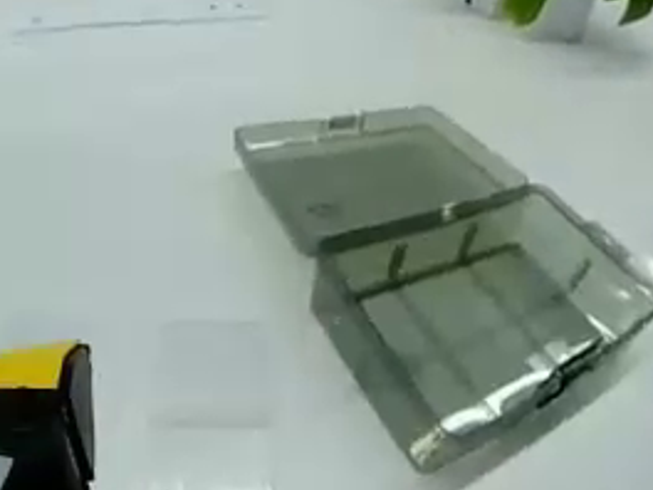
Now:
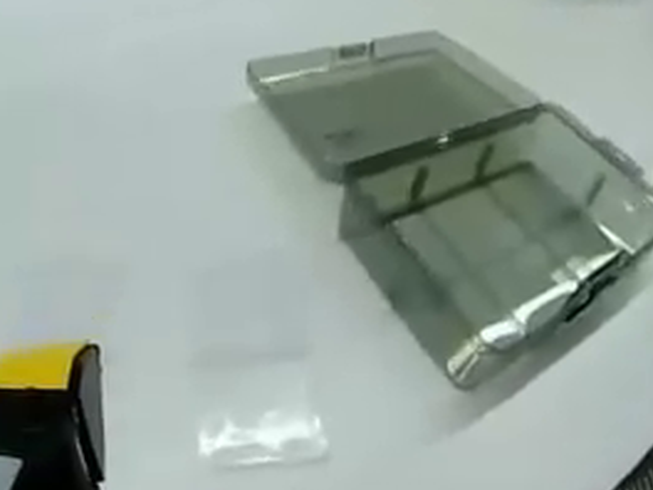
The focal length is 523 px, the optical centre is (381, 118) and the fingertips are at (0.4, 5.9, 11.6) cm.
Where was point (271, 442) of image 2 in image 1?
out of view
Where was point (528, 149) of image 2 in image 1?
[514, 230]
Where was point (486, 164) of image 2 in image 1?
[469, 244]
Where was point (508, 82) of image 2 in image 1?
[497, 162]
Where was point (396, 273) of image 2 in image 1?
[364, 352]
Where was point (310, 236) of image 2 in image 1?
[282, 307]
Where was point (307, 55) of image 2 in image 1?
[297, 124]
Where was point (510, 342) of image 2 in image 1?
[475, 429]
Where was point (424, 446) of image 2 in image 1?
out of view
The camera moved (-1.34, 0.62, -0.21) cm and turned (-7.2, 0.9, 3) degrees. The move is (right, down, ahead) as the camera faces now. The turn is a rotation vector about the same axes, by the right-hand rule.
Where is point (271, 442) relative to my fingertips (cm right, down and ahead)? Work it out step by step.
Match in image 1: out of view, so can't triangulate
Estimated depth: about 17.6 cm
Right of the camera: about -4.4 cm
Down from the camera: about 12.9 cm
Offset = (right, down, depth) - fingertips = (-4.4, 12.9, 17.6) - (0.4, 5.9, 11.6) = (-4.8, 7.0, 6.0) cm
Between the fingers? no
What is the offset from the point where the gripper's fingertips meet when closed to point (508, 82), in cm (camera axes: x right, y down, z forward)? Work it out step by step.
Match in image 1: (497, 162)
Lens distortion: small
Without the rotation = (497, 162) rotated by (7.2, -0.9, -3) degrees = (489, 90)
Disparity in x = 489 - 508 = -19 px
Pixels from centre = 489 - 381 = 108 px
Depth = (focal length * move right - pixels from centre * move ahead) / disparity = (523 * (-1.34) - 108 * (-0.21)) / (-19) = (-700.82 - (-22.68)) / (-19) = -678.14 / (-19) = 35.7 cm
Right of the camera: about 8.9 cm
Down from the camera: about -2.5 cm
Offset = (right, down, depth) - fingertips = (8.9, -2.5, 35.7) - (0.4, 5.9, 11.6) = (8.5, -8.4, 24.1) cm
Between the fingers? no
